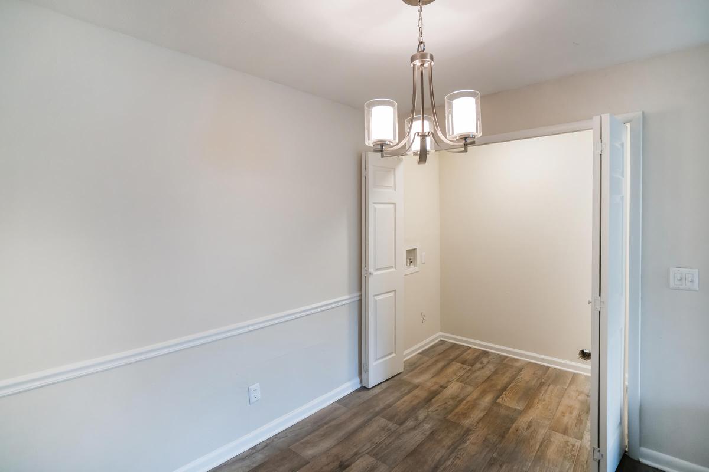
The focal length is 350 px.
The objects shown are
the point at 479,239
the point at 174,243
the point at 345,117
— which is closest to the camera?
the point at 174,243

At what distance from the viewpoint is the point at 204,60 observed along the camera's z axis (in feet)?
6.86

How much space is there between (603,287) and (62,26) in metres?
2.99

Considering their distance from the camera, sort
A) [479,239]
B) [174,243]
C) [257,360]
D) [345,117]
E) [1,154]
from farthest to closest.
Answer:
1. [479,239]
2. [345,117]
3. [257,360]
4. [174,243]
5. [1,154]

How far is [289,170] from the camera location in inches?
100

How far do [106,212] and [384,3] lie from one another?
167 centimetres

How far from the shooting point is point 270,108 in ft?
7.97

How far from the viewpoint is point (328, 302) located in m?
2.85

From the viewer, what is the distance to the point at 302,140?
2637 millimetres

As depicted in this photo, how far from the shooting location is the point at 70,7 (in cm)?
156

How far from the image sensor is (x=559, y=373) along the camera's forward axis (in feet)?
11.1

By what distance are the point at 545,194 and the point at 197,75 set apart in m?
3.30

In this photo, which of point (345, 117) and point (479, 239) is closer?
point (345, 117)

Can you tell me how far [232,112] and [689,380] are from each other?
3.21 m

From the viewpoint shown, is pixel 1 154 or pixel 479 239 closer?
pixel 1 154

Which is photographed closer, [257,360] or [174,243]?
[174,243]

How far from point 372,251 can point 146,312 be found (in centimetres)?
179

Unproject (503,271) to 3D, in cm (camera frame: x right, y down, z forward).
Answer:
(165, 40, 386)

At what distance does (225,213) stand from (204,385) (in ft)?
3.47

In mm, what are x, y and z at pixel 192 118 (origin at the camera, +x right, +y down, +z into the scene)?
(-954, -690, 2039)

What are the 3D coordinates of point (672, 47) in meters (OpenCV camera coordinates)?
(1.82, -1.08, 1.98)

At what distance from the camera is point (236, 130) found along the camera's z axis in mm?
2246

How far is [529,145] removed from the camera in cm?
361
